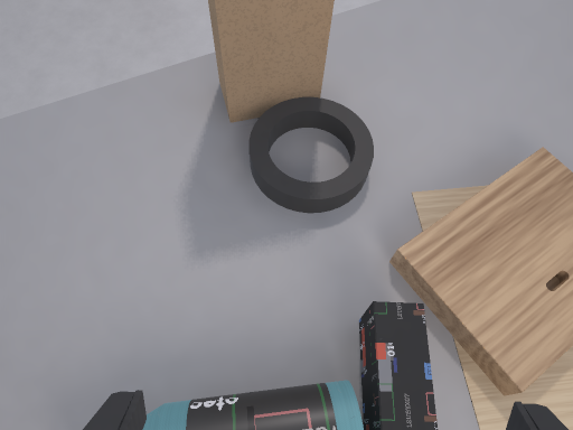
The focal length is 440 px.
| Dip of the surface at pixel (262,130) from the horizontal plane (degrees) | 0 degrees |
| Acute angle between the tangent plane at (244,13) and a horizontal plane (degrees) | 90 degrees |
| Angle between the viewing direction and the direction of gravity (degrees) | 27 degrees |
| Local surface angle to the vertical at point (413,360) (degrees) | 90 degrees |
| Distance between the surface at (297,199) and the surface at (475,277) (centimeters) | 14.7 centimetres |
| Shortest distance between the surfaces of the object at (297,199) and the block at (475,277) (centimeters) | 6.2 centimetres |
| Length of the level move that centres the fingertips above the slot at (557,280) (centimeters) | 22.2 centimetres |
